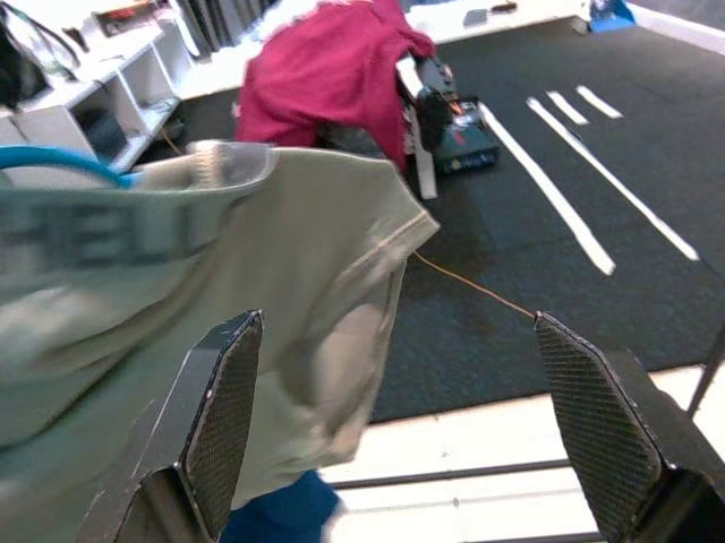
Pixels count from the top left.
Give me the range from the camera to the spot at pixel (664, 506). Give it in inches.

In camera coordinates, the spot at pixel (664, 506) has a depth of 2.7 in.

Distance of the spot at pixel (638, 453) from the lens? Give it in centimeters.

From where the picture was taken, the spot at pixel (638, 453) is about 7.2 cm away.

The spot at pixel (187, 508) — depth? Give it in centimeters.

The spot at pixel (187, 508) lies at roughly 6.8 cm from the camera.

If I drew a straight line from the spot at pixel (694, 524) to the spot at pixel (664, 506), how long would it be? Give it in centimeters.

A straight line from the spot at pixel (694, 524) to the spot at pixel (664, 506) would be 0.5 cm long.

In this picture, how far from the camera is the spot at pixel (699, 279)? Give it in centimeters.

Along the camera's viewing axis, the spot at pixel (699, 279) is 100.1 cm out.

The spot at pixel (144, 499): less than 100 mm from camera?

Yes.

